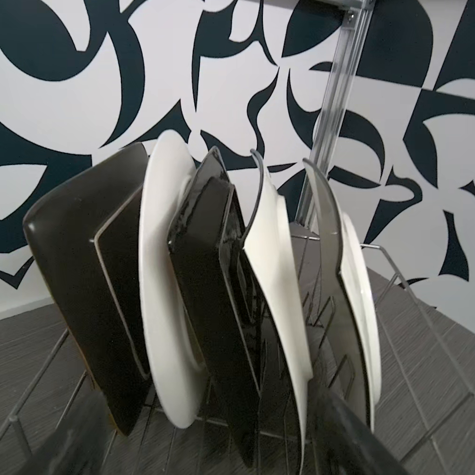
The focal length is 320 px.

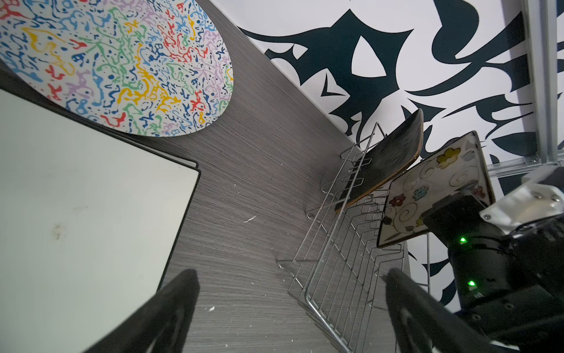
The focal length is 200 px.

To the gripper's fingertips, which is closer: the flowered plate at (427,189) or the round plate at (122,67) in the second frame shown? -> the round plate
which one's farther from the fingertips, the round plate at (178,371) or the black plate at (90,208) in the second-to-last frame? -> the black plate
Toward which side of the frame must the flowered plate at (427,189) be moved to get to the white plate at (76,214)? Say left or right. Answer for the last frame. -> left
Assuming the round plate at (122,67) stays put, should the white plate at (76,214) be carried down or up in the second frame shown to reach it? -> up
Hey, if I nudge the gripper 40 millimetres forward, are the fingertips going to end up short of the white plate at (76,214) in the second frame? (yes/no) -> yes
